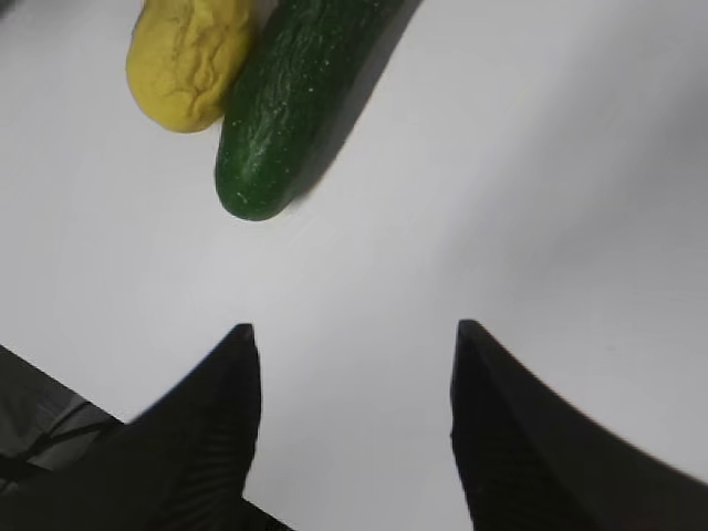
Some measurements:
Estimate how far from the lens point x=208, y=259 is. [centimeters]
about 28.1 centimeters

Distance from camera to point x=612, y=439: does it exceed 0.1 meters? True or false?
false

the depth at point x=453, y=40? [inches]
about 8.7 inches

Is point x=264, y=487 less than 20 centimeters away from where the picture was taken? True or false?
false

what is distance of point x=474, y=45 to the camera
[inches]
about 8.6 inches

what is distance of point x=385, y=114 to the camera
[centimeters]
about 23.6 centimeters

